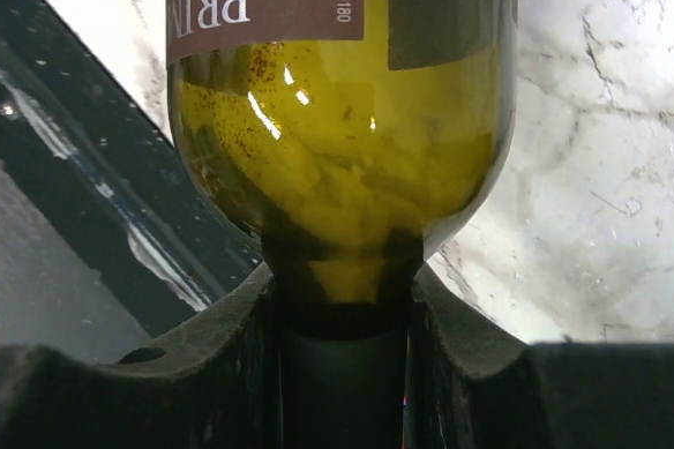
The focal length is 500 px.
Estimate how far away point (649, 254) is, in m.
0.213
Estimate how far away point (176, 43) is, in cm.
9.0
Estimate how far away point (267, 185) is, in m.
0.084
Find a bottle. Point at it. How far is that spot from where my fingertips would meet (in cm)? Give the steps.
Where the fingertips would meet: at (352, 258), depth ≈ 14.9 cm
Bottle: at (341, 15), depth ≈ 7.6 cm
Forward = object depth - fingertip depth = 7.6 - 14.9 = -7.3 cm
Right of the fingertips ≈ 0.1 cm
Down from the fingertips ≈ -4.6 cm
Total distance = sqrt(forward^2 + right^2 + down^2) = sqrt((-7.3)^2 + 0.1^2 + (-4.6)^2) = 8.6 cm
